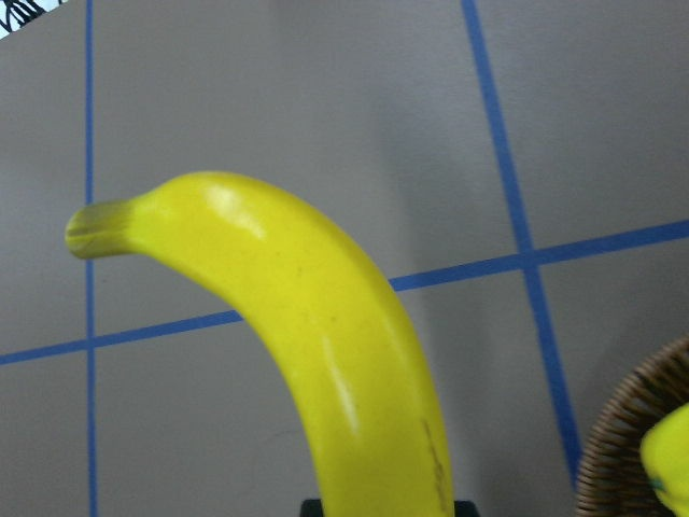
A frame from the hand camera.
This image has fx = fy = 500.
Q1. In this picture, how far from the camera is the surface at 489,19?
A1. ~14.2 in

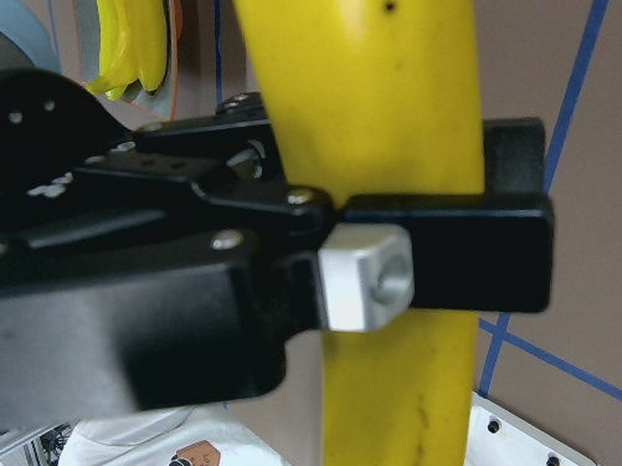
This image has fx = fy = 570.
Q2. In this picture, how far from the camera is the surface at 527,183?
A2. ~5.2 in

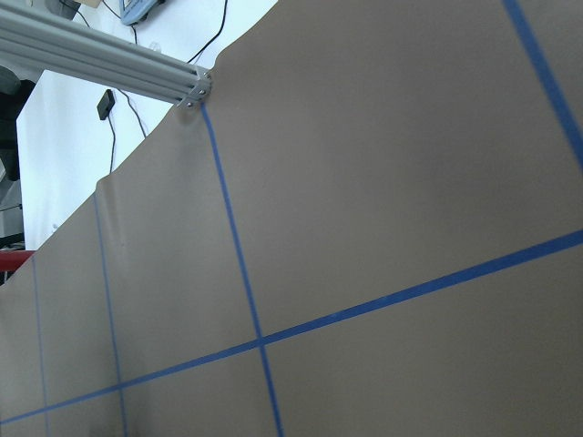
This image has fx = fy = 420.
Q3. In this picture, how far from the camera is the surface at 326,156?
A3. ~19.1 in

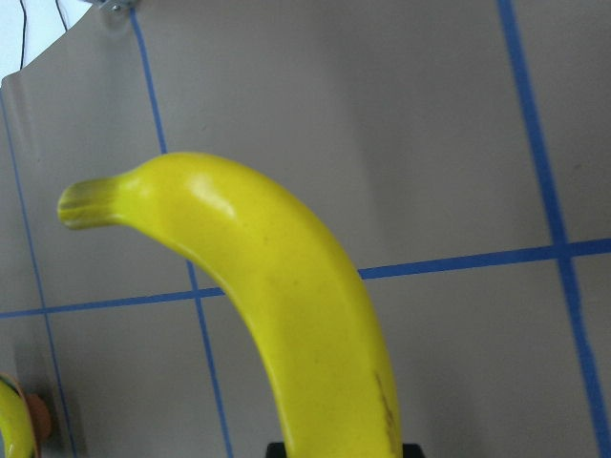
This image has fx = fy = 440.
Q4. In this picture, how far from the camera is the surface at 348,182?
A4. ~15.9 in

